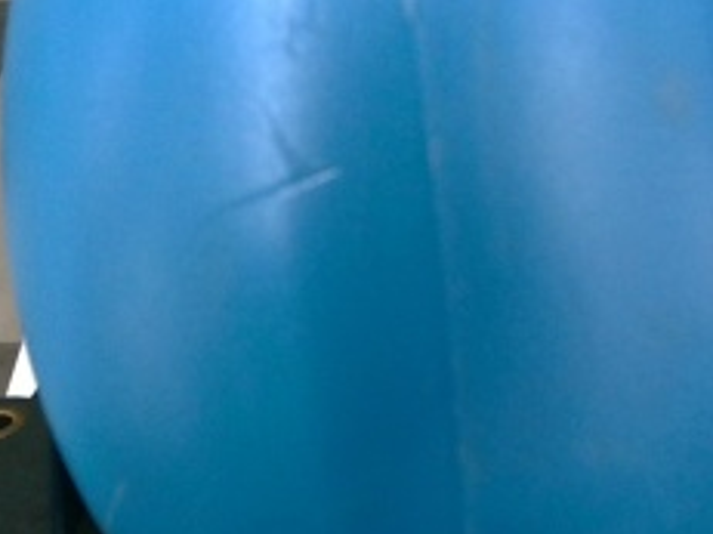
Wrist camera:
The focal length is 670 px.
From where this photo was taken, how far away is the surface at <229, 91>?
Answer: Somewhere near 49 millimetres.
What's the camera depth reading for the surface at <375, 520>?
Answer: Estimated at 54 millimetres.
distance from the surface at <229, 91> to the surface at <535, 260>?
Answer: Around 26 millimetres, point to point.
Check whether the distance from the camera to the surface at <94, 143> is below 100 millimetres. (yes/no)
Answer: Yes
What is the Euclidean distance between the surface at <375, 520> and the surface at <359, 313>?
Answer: Just about 17 millimetres.
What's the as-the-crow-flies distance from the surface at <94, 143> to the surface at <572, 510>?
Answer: About 50 millimetres apart.
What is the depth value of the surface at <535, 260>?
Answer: I'd say 52 millimetres.
